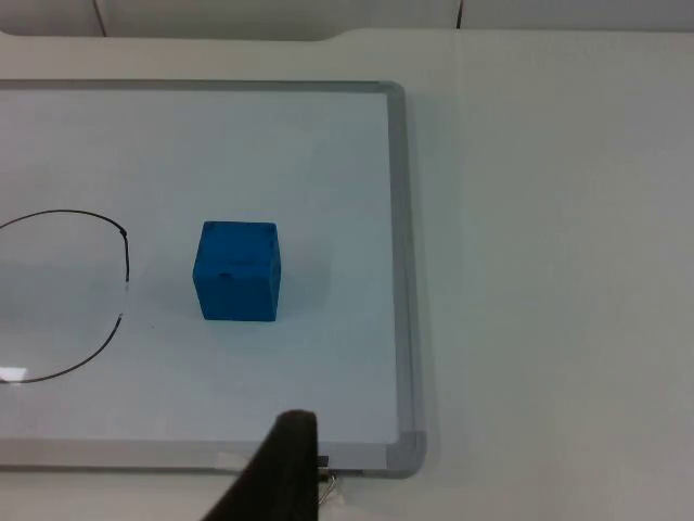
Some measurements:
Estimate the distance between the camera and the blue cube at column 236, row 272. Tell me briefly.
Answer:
Maybe 41.9 centimetres.
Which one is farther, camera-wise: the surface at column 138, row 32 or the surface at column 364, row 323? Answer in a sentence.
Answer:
The farther one is the surface at column 138, row 32.
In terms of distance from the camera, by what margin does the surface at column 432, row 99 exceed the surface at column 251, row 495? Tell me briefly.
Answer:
Looks like 54.1 centimetres.
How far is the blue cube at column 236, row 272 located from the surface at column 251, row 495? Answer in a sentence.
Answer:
I'd say 33.8 centimetres.
